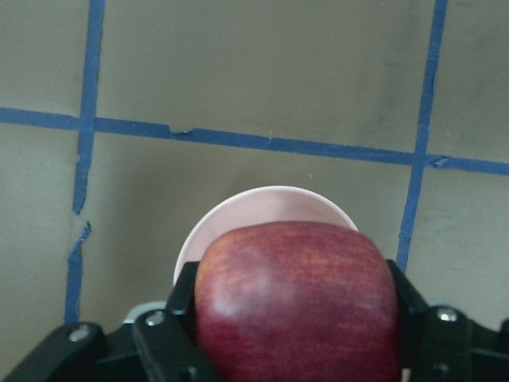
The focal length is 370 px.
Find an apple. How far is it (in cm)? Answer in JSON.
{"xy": [296, 302], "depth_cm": 11.2}
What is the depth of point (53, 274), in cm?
25.7
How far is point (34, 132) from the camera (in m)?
0.244
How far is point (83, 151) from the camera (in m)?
0.250
